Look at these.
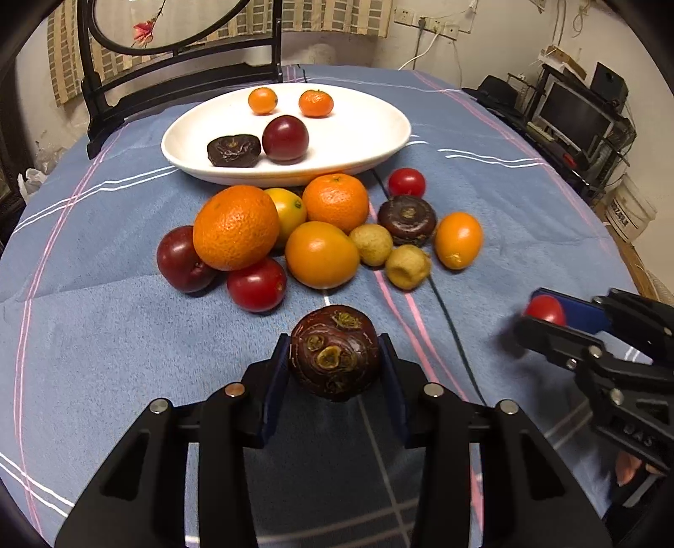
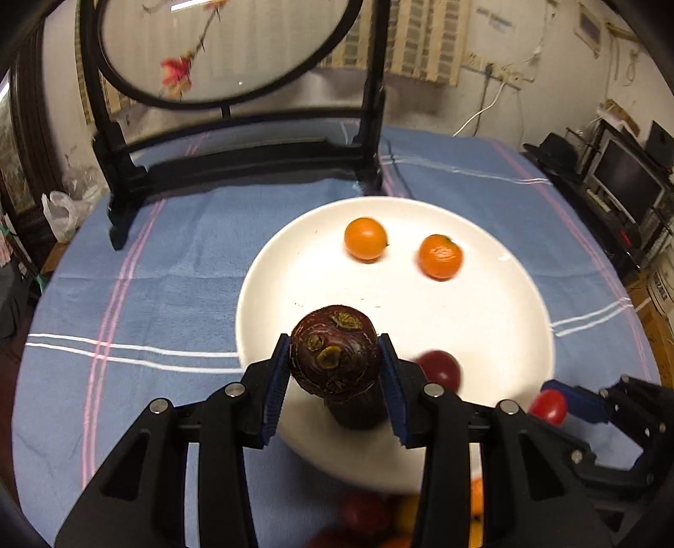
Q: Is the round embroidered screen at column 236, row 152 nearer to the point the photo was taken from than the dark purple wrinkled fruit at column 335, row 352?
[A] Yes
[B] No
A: [B] No
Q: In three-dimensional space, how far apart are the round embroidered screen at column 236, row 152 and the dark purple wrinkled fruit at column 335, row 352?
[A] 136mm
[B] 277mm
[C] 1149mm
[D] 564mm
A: [B] 277mm
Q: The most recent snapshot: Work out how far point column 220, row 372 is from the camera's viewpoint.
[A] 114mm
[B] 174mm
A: [B] 174mm
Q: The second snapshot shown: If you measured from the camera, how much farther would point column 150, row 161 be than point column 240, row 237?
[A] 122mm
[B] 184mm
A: [A] 122mm
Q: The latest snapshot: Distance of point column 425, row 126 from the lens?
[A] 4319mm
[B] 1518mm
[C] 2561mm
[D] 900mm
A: [D] 900mm
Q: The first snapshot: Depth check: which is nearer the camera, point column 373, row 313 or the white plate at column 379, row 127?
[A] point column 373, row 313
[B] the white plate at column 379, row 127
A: [A] point column 373, row 313
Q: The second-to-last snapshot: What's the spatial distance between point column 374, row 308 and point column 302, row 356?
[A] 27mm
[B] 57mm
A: [B] 57mm
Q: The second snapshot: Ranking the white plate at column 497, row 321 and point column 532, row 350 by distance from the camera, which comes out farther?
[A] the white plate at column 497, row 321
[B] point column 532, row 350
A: [A] the white plate at column 497, row 321
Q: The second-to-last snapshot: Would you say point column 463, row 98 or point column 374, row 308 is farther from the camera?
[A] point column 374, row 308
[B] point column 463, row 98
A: [B] point column 463, row 98
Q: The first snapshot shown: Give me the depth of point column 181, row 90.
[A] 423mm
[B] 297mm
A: [B] 297mm
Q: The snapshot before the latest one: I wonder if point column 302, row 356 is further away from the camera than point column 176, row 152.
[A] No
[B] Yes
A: [A] No
